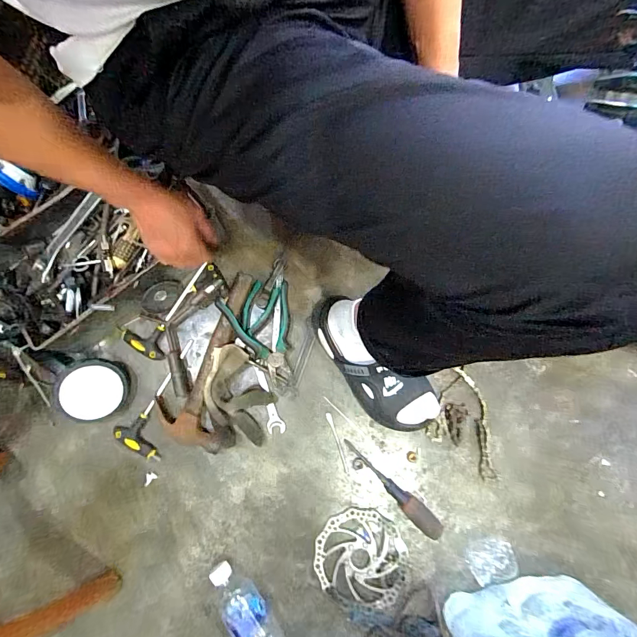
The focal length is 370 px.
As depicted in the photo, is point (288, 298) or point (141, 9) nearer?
point (141, 9)

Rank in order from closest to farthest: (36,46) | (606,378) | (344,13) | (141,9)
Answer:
(141,9)
(344,13)
(36,46)
(606,378)

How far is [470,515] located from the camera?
0.642 m

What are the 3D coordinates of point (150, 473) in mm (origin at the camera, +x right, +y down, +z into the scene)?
(-292, 269, 643)

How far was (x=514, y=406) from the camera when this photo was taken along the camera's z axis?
0.677 m

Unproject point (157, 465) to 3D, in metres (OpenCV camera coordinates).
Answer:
(-0.282, 0.257, 0.646)

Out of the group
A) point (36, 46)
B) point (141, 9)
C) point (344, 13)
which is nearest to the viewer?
point (141, 9)

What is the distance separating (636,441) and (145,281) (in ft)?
3.012

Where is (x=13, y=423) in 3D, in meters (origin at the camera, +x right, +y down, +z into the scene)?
(-0.541, 0.187, 0.656)

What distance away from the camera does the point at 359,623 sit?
60.5 centimetres

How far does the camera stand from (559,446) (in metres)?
0.667

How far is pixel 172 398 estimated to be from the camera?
0.669 metres

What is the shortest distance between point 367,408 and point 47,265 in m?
0.609

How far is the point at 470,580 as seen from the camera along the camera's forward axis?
24.50 inches

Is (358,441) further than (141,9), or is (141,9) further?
(358,441)

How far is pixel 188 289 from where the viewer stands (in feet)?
2.265

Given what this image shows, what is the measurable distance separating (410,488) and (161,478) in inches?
17.22

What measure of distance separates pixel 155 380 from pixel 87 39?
524 mm

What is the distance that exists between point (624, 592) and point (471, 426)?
1.171 feet

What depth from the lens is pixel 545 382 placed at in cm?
68.5

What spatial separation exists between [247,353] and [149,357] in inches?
7.09

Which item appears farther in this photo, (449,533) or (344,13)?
(449,533)

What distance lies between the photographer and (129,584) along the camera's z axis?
2.020ft
